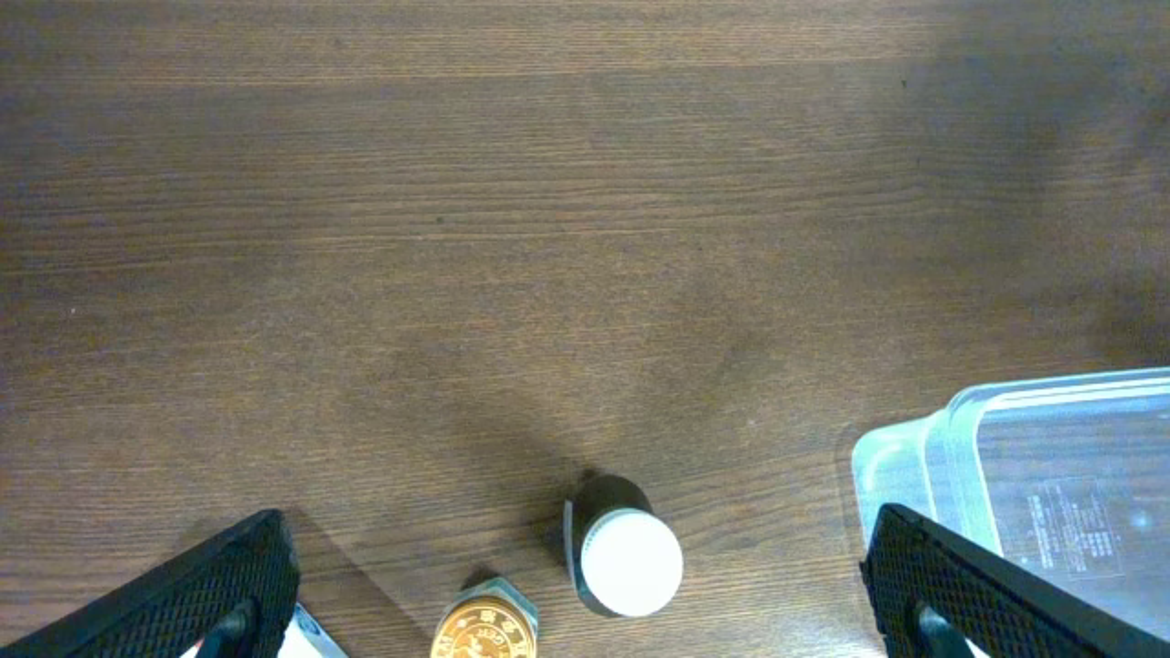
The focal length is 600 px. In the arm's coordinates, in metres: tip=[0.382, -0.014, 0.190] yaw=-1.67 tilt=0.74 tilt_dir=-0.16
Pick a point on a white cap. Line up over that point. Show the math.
White cap: pixel (631, 551)
Where the gripper would land: (558, 515)
Offset right in the image ~ 0.020 m
Offset up in the image ~ -0.008 m
Image right, in the arm's axes = (cos(yaw), sin(yaw)) = (cos(-1.67), sin(-1.67)) = (-0.099, -0.995)
Image up, in the arm's axes = (-sin(yaw), cos(yaw)) = (0.995, -0.099)
Move = offset right * image right + offset up * image up = 0.020 * (-0.099, -0.995) + (-0.008) * (0.995, -0.099) = (-0.010, -0.019) m
New position = tip + move = (0.382, -0.014) + (-0.010, -0.019) = (0.372, -0.033) m
Length of the move = sqrt((-0.010)**2 + (-0.019)**2) = 0.021 m
Lined up before the move (within 0.02 m)? 0.021 >= 0.02, so no
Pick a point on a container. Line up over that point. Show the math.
Container: pixel (1033, 466)
Where the gripper would land: (558, 515)
Offset right in the image ~ 0.249 m
Offset up in the image ~ 0.025 m
Image right, in the arm's axes = (cos(yaw), sin(yaw)) = (cos(-1.67), sin(-1.67)) = (-0.099, -0.995)
Image up, in the arm's axes = (-sin(yaw), cos(yaw)) = (0.995, -0.099)
Move = offset right * image right + offset up * image up = 0.249 * (-0.099, -0.995) + 0.025 * (0.995, -0.099) = (0.000, -0.250) m
New position = tip + move = (0.382, -0.014) + (0.000, -0.250) = (0.382, -0.264) m
Length of the move = sqrt(0.000**2 + (-0.250)**2) = 0.250 m
Lined up before the move (within 0.02 m)? 0.250 >= 0.02, so no
